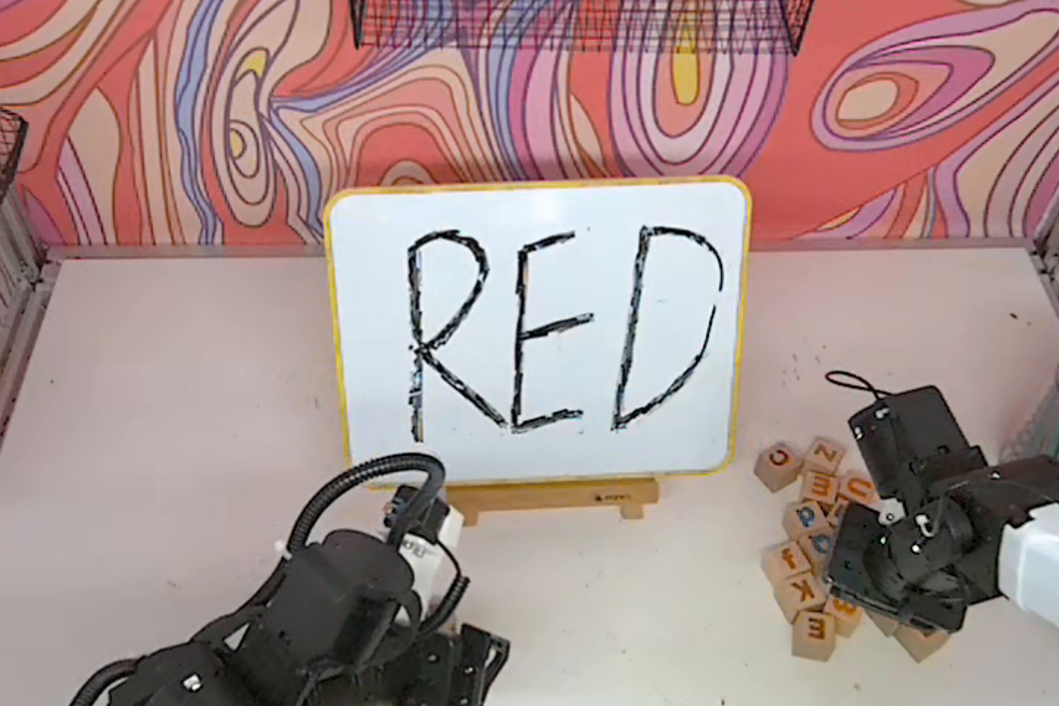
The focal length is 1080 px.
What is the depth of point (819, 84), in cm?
111.5
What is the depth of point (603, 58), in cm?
109.0
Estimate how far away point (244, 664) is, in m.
0.594
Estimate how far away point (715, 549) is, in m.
0.968
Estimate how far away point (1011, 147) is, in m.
1.171
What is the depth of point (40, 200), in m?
1.212
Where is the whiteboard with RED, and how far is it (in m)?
(486, 333), 0.914 m
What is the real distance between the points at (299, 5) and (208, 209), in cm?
28.7
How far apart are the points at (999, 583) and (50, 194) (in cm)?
102.0
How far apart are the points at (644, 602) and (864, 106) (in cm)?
57.1
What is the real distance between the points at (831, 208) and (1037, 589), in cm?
71.5
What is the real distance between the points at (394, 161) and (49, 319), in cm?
41.5
